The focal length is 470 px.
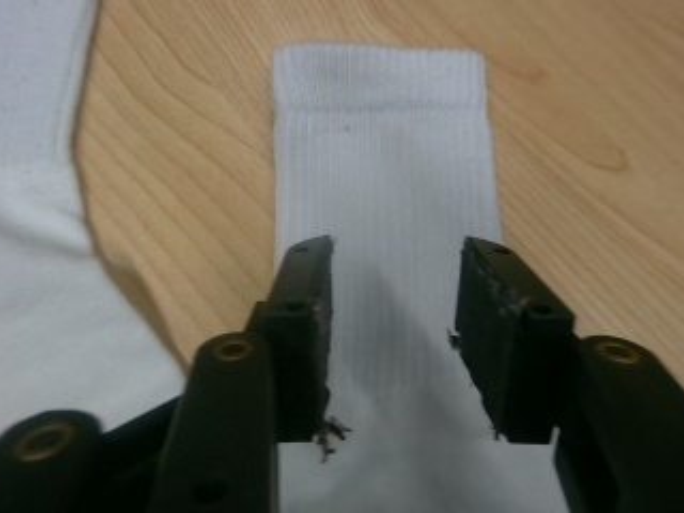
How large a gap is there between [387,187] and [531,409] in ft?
0.295

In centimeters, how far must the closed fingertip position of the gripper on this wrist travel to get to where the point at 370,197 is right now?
4.3

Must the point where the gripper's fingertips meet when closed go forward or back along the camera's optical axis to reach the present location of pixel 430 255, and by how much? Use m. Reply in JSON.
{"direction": "forward", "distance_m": 0.031}

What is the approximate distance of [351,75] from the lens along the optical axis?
0.157 meters

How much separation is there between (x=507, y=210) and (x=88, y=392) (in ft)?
0.442

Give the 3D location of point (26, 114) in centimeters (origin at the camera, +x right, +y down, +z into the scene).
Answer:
(-9.8, -4.4, 14.5)

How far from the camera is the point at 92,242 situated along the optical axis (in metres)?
0.139

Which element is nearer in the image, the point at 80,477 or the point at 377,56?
the point at 80,477

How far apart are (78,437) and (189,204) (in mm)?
96

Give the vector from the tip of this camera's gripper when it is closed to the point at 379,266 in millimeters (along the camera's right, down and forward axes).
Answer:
(1, -4, 30)

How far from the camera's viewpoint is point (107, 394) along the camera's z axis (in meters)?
0.126

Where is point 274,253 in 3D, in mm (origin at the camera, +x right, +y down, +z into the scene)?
(-20, -1, 142)

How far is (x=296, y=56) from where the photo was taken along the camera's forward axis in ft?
0.517

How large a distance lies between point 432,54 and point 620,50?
7.2 cm

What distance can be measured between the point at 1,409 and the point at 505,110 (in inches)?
6.94

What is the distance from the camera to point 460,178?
0.496 feet

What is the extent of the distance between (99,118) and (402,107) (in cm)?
9.9

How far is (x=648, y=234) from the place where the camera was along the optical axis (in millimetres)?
151

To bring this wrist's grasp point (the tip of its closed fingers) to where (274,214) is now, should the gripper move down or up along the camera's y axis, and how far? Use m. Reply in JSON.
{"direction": "up", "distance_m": 0.019}

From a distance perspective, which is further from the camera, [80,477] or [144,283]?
[144,283]

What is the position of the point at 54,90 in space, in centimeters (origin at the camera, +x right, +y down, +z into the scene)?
(-9.1, -5.3, 14.8)

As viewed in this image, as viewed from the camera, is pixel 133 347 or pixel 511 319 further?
pixel 133 347

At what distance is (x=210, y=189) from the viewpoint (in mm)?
146

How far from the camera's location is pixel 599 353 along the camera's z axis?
2.68 inches

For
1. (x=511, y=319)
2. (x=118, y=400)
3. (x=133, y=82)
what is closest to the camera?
(x=511, y=319)

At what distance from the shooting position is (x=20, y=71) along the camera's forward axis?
0.488ft

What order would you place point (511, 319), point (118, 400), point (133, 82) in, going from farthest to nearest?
1. point (133, 82)
2. point (118, 400)
3. point (511, 319)
